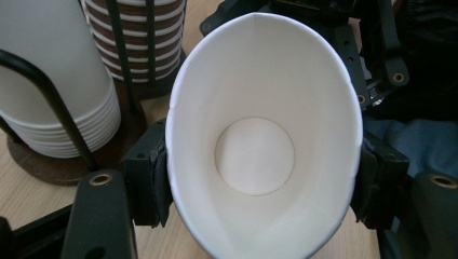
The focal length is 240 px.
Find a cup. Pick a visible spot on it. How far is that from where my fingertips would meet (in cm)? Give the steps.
Where the fingertips would meet: at (249, 133), depth ≈ 11.2 cm
Cup: at (259, 157), depth ≈ 14.1 cm
Forward = object depth - fingertip depth = 14.1 - 11.2 = 2.9 cm
Right of the fingertips ≈ 0.9 cm
Down from the fingertips ≈ 1.5 cm
Total distance = √(forward² + right² + down²) = √(2.9² + 0.9² + 1.5²) = 3.4 cm
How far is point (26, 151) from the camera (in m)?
0.184
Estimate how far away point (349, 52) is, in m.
0.132
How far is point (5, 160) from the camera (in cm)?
18.9
